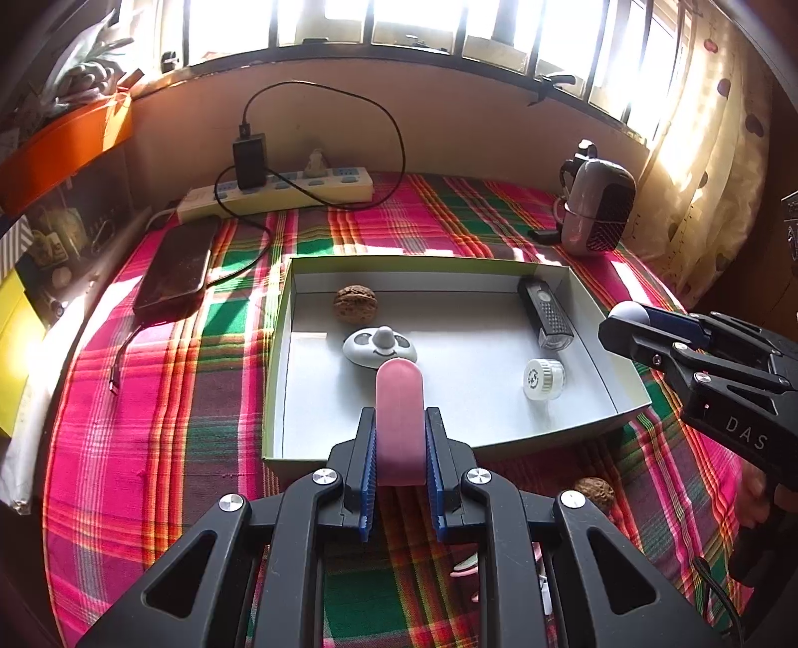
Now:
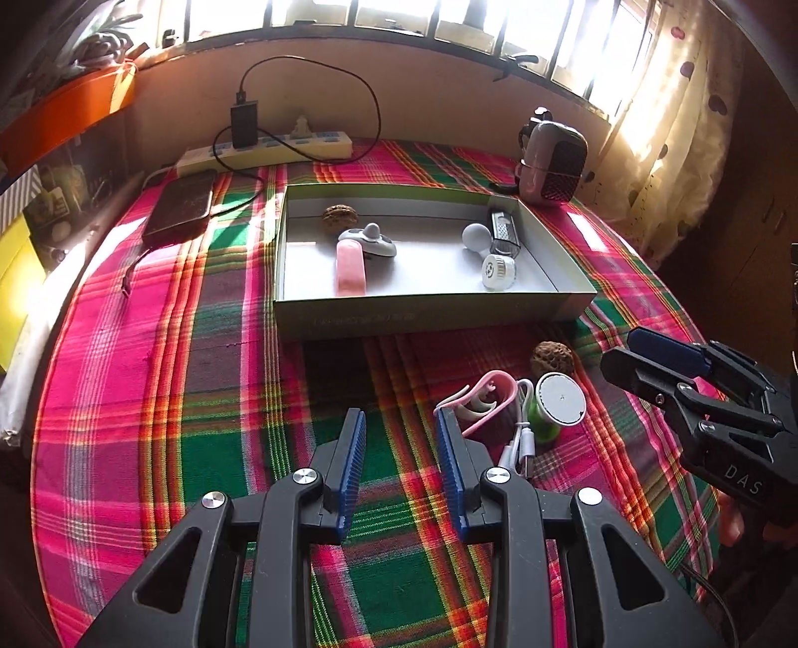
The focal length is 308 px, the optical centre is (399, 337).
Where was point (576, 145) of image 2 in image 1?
[624, 187]
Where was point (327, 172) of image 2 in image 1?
[344, 222]
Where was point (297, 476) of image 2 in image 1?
on the gripper
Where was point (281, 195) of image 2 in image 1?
[287, 257]
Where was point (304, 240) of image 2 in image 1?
[313, 330]
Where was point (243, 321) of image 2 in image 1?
[239, 446]
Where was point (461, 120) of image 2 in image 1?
[494, 151]
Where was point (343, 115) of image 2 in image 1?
[363, 146]
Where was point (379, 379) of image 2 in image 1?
[393, 532]
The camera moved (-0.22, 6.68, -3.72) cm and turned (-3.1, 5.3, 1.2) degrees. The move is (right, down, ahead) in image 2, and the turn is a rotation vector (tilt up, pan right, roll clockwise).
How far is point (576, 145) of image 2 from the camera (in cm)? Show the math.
Match in image 1: (624, 187)
Lens distortion: too large to triangulate
Depth by eye ≈ 32.0 cm
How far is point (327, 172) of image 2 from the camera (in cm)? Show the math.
Match in image 1: (344, 222)
Lens distortion: too large to triangulate
Depth by eye ≈ 34.0 cm
